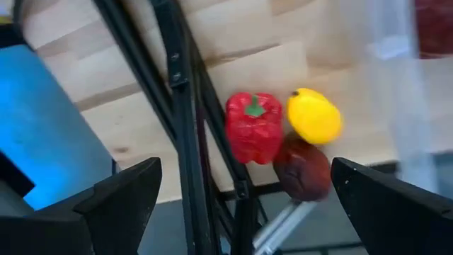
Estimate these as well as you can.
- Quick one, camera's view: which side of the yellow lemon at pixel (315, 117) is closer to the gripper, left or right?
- Left
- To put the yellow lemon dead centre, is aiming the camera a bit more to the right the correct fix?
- Yes
